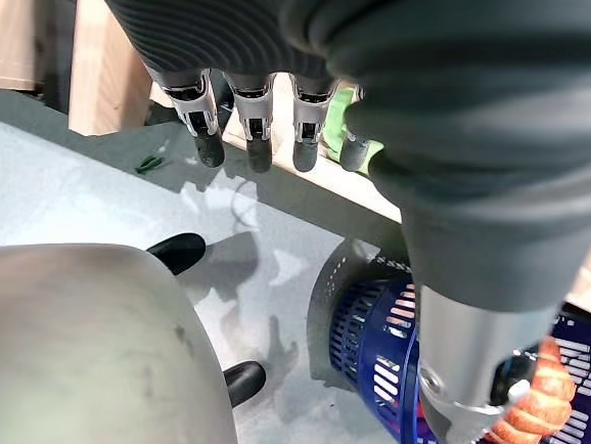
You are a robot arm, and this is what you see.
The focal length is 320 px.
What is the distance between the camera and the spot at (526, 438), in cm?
51.8 centimetres
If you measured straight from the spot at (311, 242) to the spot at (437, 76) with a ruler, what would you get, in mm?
722 millimetres
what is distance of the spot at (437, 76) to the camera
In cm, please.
5.1 centimetres
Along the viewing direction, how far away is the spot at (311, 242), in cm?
76.9 centimetres
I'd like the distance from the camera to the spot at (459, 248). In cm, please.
6.9 centimetres
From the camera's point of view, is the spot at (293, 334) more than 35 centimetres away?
yes
